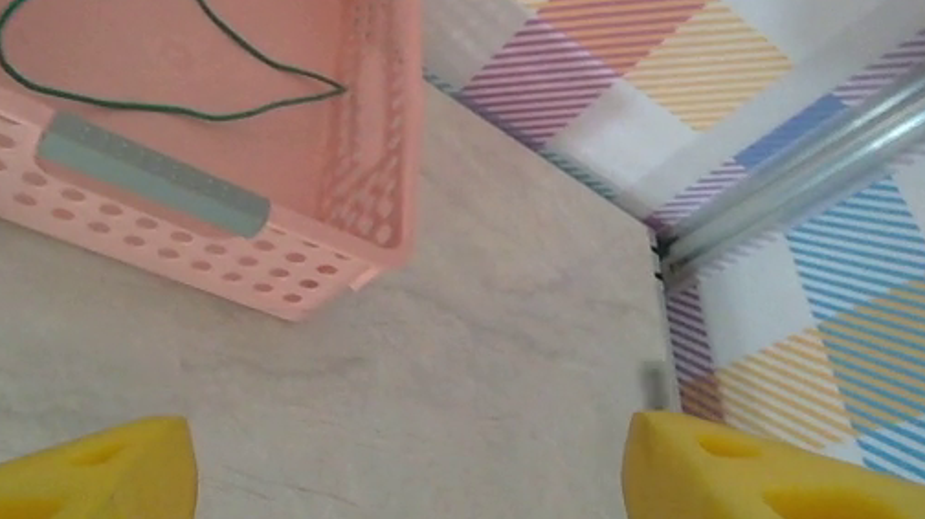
1. If the left side of the image is trimmed away right up to the gripper, is the grey strip @ column 85, row 149 removed?
Yes.
2. If I slice the image with a vertical cut through the gripper, which piece, right or left, would contain the grey strip @ column 85, row 149?
Left.
